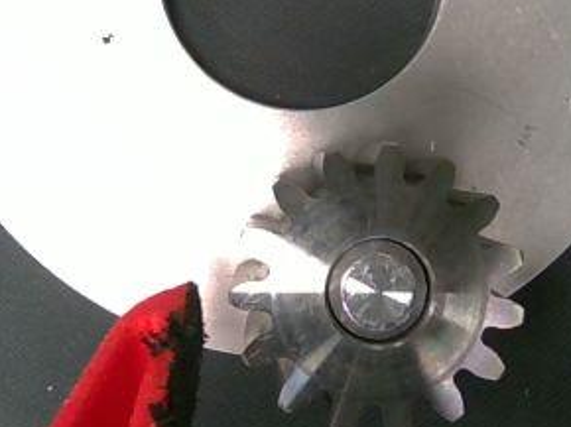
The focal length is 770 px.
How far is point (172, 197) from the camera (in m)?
0.130
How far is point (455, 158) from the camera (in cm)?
13.5
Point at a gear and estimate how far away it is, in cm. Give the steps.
Location: (371, 286)
Edges: (372, 164), (380, 412)
Apparent size = sqrt((380 - 372)^2 + (412 - 164)^2) = 248 px
True size: about 3.5 cm
Distance from the camera = focal length * true size / apparent size = 770 * 3.5 / 248 = 10.9 cm
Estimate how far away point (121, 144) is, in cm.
13.1
